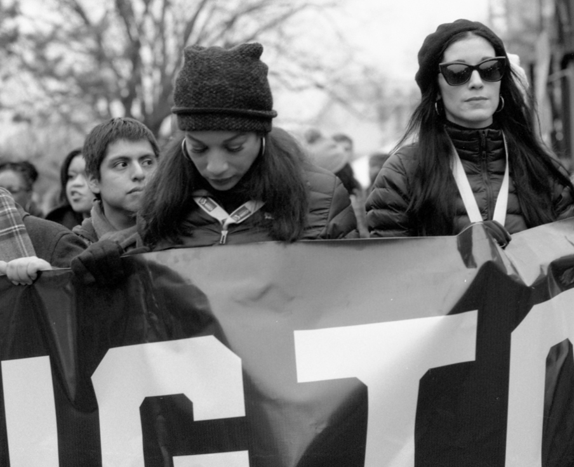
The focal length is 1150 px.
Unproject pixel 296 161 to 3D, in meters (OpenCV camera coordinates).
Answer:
(0.03, -0.20, 3.27)

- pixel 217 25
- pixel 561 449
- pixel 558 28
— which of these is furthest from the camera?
pixel 217 25

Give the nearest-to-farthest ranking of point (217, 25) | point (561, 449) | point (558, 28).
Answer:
point (561, 449) < point (558, 28) < point (217, 25)

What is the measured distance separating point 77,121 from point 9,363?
24.7m

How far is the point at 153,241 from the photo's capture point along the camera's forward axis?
3.26 metres

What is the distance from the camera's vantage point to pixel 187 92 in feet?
10.2

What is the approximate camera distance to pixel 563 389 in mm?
2980

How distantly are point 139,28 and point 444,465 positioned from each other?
22256 mm

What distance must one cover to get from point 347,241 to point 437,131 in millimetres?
567

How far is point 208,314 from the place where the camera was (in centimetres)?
312

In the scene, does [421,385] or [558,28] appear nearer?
[421,385]

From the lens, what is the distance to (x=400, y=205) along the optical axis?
3392 mm

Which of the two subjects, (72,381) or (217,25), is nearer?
(72,381)

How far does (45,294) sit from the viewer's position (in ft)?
10.5

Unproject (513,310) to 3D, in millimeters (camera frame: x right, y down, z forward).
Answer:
(594, 203, 2990)

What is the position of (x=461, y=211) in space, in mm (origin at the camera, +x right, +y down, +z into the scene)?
(510, -64, 3341)

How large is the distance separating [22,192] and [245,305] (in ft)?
15.0

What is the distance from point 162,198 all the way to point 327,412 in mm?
757

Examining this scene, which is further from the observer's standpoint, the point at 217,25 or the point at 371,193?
the point at 217,25

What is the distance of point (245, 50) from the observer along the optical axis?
3176mm

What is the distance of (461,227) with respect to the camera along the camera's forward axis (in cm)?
332

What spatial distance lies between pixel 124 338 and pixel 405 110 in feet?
113

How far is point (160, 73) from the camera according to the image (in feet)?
81.9
